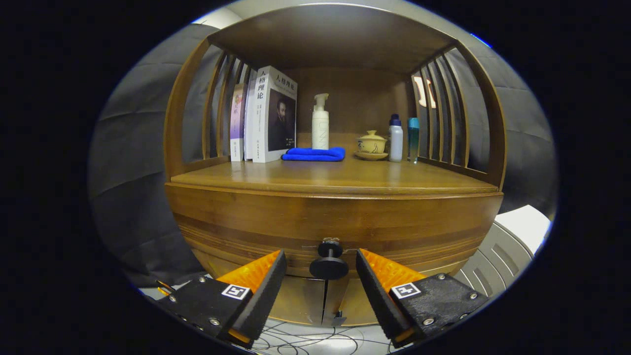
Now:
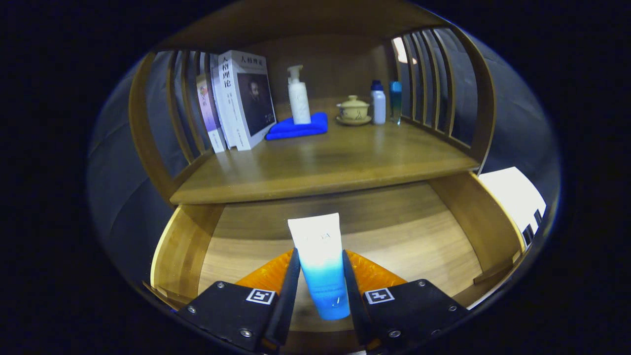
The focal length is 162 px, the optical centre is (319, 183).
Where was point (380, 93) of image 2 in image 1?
[398, 128]
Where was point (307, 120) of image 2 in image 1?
[325, 148]
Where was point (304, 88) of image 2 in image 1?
[327, 117]
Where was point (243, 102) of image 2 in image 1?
[269, 116]
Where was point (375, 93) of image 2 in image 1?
[393, 128]
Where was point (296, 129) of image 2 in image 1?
[313, 153]
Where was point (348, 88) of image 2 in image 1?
[368, 125]
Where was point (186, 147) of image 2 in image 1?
[206, 143]
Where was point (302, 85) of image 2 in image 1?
[326, 113]
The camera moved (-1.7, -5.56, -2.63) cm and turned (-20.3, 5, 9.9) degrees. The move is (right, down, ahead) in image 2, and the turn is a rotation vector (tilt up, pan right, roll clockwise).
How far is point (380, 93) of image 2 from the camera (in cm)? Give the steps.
Match in image 1: (398, 128)
Lens distortion: too large to triangulate
Estimated depth ≈ 30.7 cm
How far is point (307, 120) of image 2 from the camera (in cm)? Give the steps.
Match in image 1: (325, 148)
Lens distortion: too large to triangulate
Estimated depth ≈ 36.3 cm
